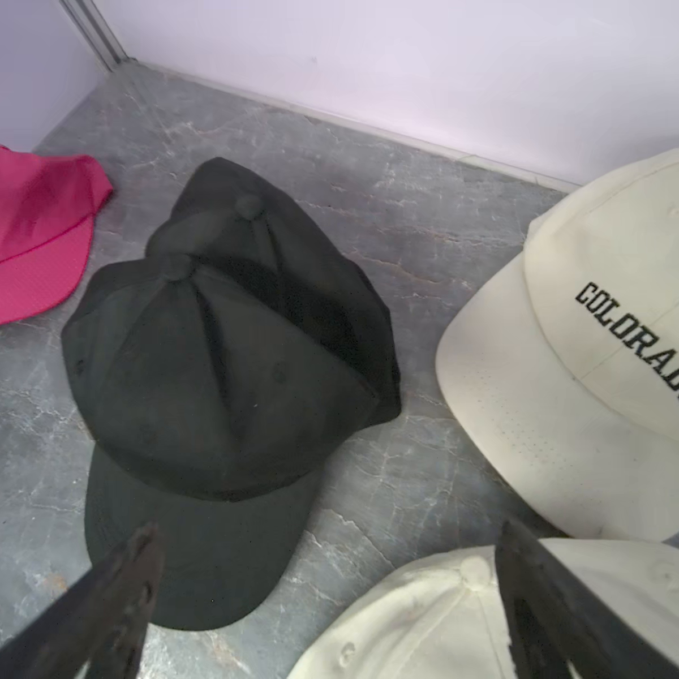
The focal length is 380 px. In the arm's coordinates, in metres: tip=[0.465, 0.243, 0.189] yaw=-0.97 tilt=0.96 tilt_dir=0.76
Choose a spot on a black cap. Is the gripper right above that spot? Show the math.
Black cap: pixel (221, 402)
Where the gripper would land: (383, 546)
Error right in the picture ≈ -0.053 m
Error up in the picture ≈ 0.050 m
Picture right, in the arm's axes = (cos(yaw), sin(yaw)) = (cos(-0.97), sin(-0.97)) = (0.565, -0.825)
Picture up, in the arm's axes = (-sin(yaw), cos(yaw)) = (0.825, 0.565)
Move = error right * picture right + error up * picture up = -0.053 * (0.565, -0.825) + 0.050 * (0.825, 0.565) = (0.011, 0.072) m
New position = tip + move = (0.465, 0.243) + (0.011, 0.072) = (0.476, 0.315) m
Distance to move = sqrt(0.011^2 + 0.072^2) = 0.073 m
Lined up (within 0.02 m)? 0.073 >= 0.02, so no
